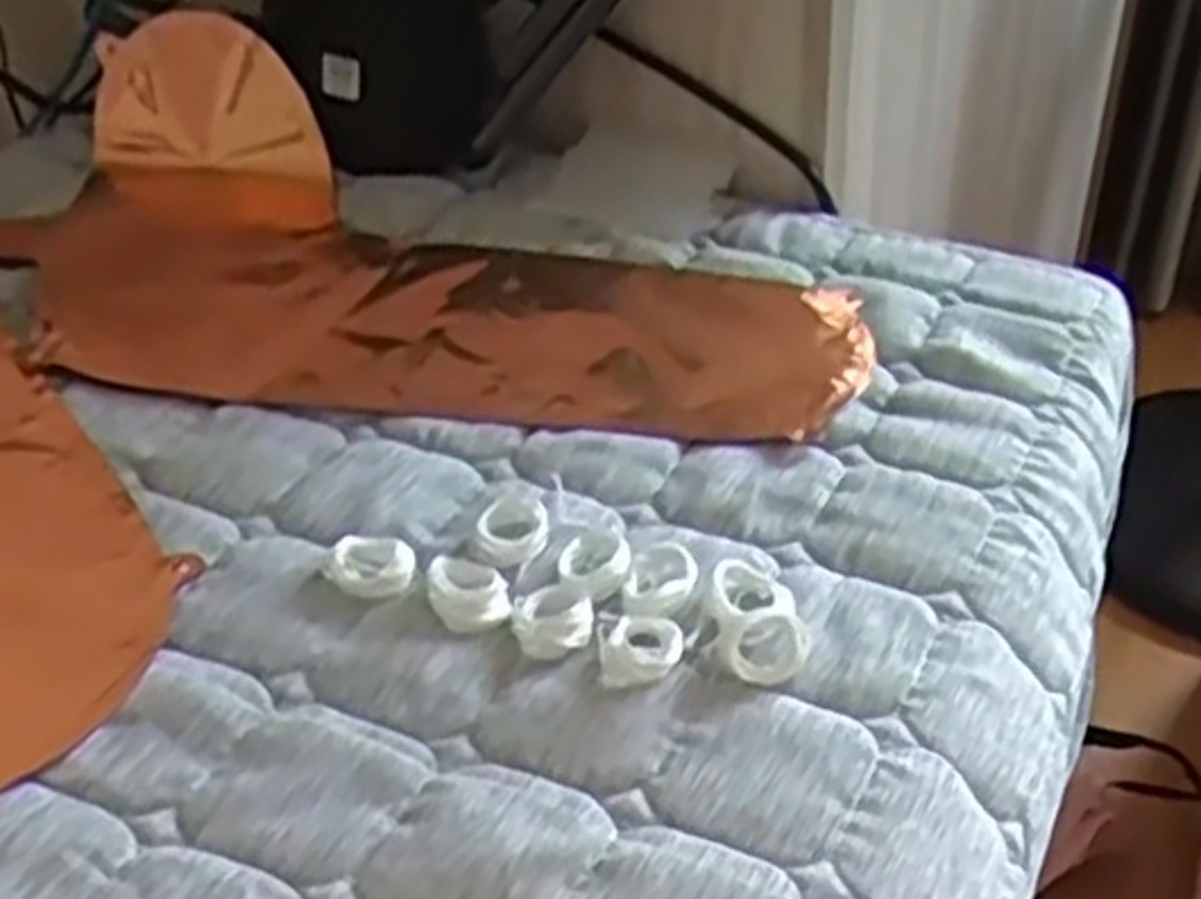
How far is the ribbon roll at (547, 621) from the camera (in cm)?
50.2
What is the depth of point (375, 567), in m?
0.510
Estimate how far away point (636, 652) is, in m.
0.483
